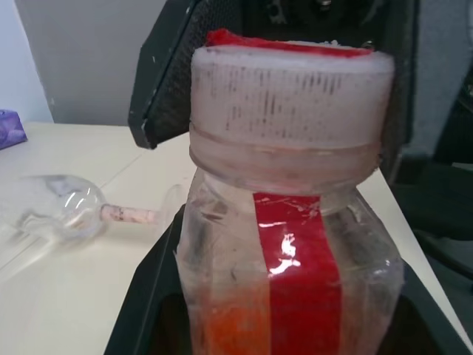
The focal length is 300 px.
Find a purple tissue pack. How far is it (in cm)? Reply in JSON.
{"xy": [12, 132], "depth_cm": 58.9}
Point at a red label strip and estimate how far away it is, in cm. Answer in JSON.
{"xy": [303, 270], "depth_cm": 5.5}
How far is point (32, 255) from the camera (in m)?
0.289
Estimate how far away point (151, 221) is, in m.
0.306
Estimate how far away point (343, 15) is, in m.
0.083
